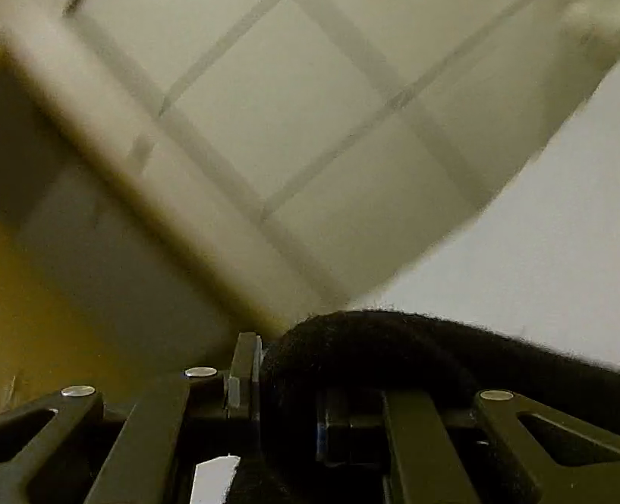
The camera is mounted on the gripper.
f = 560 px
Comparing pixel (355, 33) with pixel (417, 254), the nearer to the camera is pixel (355, 33).
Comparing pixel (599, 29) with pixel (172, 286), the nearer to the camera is pixel (599, 29).
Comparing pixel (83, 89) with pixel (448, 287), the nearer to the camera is pixel (448, 287).
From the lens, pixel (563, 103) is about 2.15 meters away.
